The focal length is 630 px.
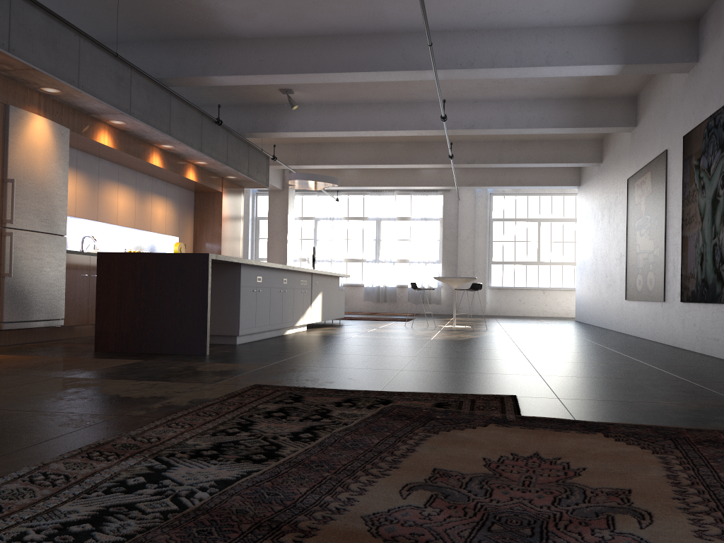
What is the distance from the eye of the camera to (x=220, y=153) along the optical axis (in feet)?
33.9

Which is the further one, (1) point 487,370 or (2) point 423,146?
(2) point 423,146

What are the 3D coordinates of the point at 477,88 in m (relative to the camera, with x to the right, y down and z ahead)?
(1.44, -3.19, 10.13)

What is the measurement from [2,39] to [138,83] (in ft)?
7.52

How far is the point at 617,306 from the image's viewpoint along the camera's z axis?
1155 cm

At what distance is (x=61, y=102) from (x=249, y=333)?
3387 millimetres

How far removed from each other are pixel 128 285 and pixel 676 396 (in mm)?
4830

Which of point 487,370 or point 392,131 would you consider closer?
point 487,370

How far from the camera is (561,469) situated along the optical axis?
216 centimetres

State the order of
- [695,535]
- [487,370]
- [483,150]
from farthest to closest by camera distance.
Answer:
[483,150]
[487,370]
[695,535]

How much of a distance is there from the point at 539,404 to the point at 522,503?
1.86m

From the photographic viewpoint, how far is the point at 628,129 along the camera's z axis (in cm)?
1059

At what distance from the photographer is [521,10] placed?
7.36 m

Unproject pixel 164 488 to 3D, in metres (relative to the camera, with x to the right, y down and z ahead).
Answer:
(-0.67, 0.61, 1.87)

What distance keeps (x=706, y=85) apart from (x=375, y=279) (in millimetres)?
13005

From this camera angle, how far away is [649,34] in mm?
7599

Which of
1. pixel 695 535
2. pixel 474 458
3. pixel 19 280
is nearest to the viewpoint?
pixel 695 535

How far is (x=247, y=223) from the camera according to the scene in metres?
19.9

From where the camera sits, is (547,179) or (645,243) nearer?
(645,243)

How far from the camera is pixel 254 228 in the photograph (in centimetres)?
2020

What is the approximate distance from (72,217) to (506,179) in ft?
36.1

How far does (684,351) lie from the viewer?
7399 millimetres

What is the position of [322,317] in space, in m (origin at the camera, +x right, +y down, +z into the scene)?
(-1.15, 0.56, 10.77)
